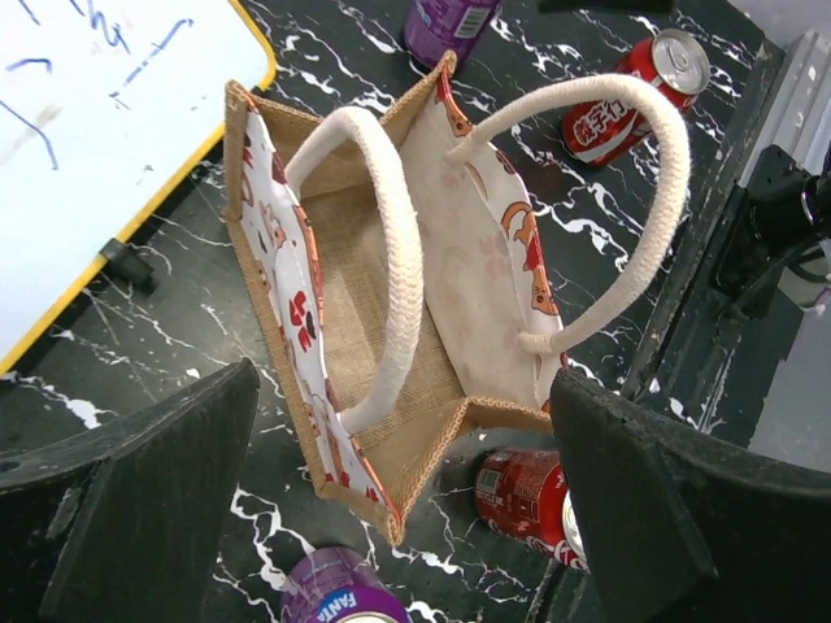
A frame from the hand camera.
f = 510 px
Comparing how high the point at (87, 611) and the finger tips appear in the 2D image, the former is lower.
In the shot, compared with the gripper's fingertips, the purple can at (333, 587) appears lower.
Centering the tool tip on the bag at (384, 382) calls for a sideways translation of 5 mm to the left.
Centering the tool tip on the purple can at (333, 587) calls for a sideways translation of 36 mm to the left.
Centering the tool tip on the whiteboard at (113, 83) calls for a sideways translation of 179 mm to the left.
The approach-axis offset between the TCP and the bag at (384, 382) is 7 mm.
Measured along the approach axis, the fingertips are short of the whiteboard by 223 mm.
